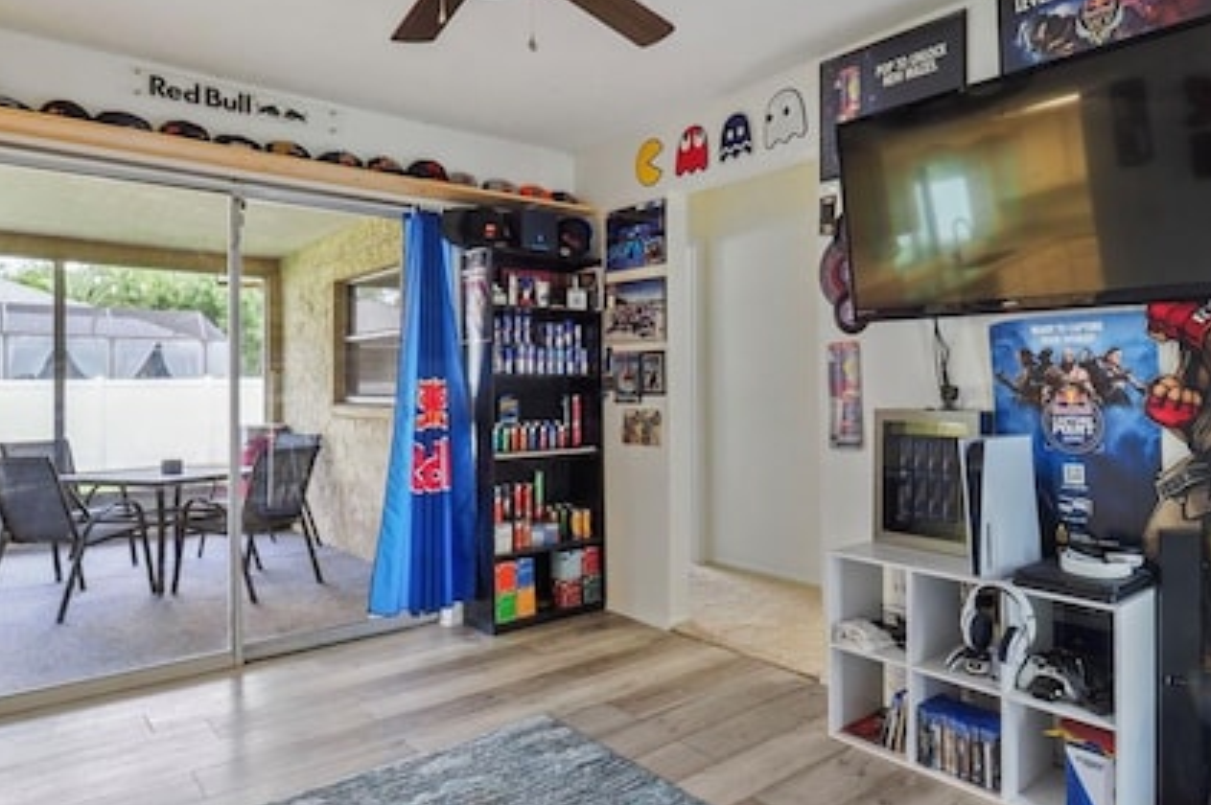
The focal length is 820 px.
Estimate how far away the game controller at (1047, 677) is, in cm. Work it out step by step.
Opposite edges: (1016, 680), (1086, 680)
True size ≈ 20.8 cm
Apparent size = 1086 − 1016 = 70 px
Depth = focal length × true size / apparent size = 820 × 20.8 / 70 = 243.7 cm
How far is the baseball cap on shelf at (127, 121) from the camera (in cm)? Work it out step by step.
Opposite edges: (93, 119), (154, 129)
True size ≈ 25.2 cm
Apparent size = √((154 − 93)² + (129 − 119)²) = 62 px
Depth = focal length × true size / apparent size = 820 × 25.2 / 62 = 333.3 cm
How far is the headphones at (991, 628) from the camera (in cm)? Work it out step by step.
Opposite edges: (1009, 584), (980, 678)
True size ≈ 31.2 cm
Apparent size = √((1009 − 980)² + (678 − 584)²) = 98 px
Depth = focal length × true size / apparent size = 820 × 31.2 / 98 = 261.1 cm
